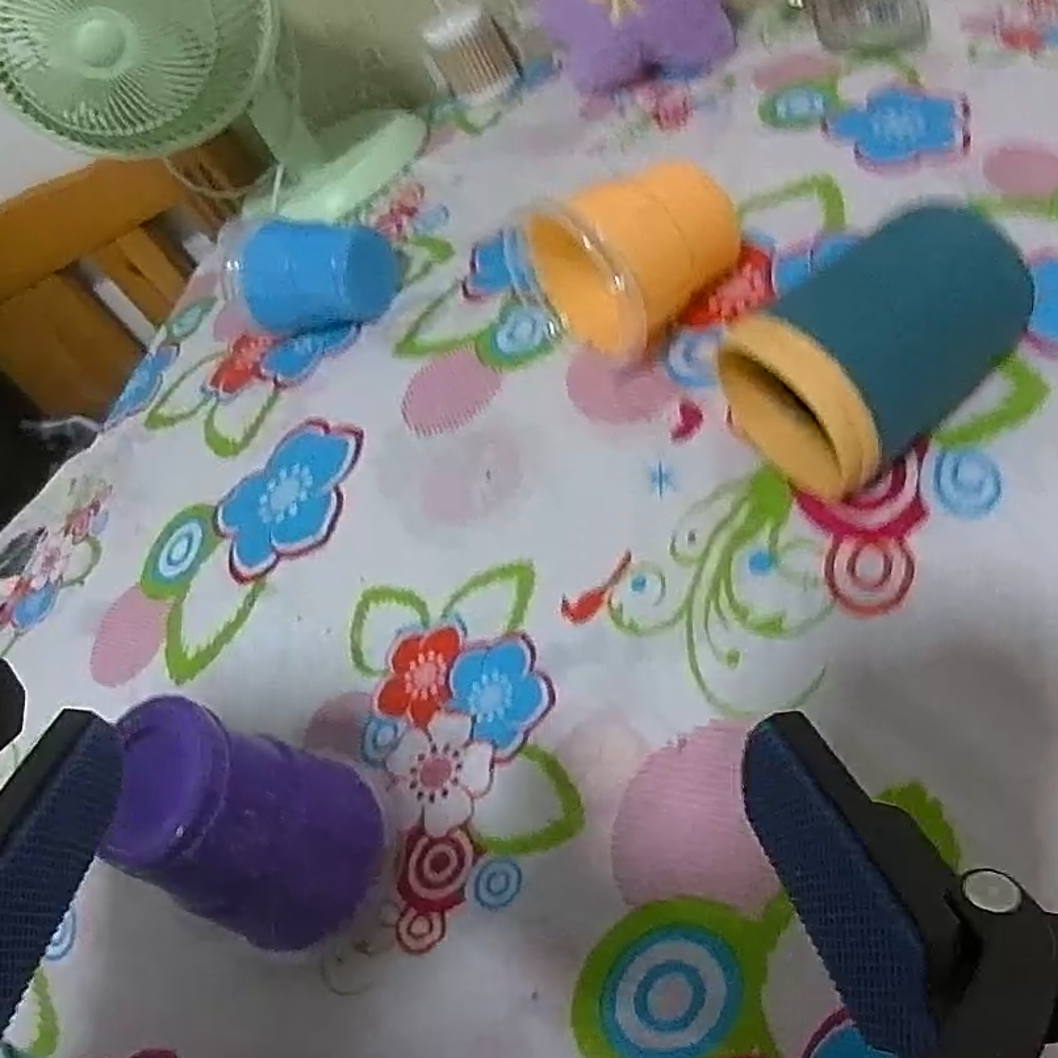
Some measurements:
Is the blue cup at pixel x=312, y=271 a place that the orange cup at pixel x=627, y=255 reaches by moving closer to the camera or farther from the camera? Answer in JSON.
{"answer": "farther"}
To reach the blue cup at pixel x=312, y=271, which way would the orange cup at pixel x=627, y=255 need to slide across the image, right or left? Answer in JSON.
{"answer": "left"}
